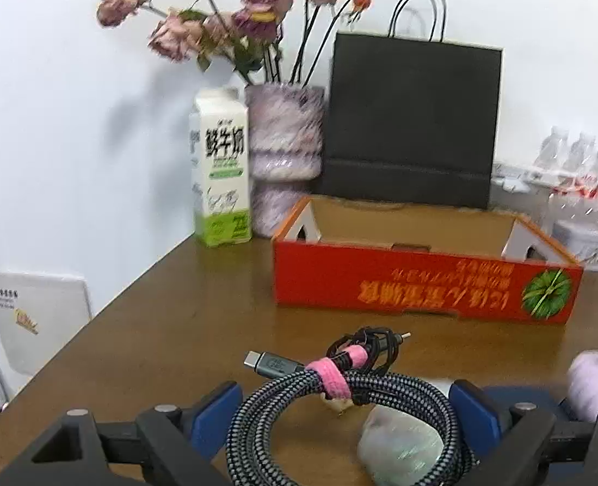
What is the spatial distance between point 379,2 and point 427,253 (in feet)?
1.630

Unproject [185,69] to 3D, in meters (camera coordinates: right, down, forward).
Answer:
(-0.218, -0.327, 0.697)

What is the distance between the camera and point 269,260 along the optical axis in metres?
0.543

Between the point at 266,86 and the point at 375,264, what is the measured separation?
0.333 m

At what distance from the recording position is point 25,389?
267mm

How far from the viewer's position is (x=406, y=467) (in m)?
0.178

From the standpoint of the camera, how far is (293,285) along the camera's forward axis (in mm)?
403

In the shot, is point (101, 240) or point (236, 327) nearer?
point (236, 327)

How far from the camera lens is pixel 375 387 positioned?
14.5 centimetres

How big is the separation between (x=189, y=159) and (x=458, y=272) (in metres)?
0.557

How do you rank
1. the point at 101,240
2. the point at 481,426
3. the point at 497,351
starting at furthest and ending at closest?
1. the point at 101,240
2. the point at 497,351
3. the point at 481,426

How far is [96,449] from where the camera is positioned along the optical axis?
0.075 metres

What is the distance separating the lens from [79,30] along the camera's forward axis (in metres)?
0.696

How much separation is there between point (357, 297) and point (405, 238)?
9.13 inches

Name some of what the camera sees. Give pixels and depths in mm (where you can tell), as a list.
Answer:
- coiled braided charging cable (343,414)
- pink strap (335,373)
- milk carton (219,169): 575 mm
- wooden table (142,327): 372 mm
- red open box (425,285): 380 mm
- black paper bag (414,121): 561 mm

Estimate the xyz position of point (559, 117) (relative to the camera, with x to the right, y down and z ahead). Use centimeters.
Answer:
(46.5, -24.6, 61.0)

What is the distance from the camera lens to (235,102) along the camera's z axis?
0.578 metres

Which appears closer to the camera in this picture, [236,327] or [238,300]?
[236,327]
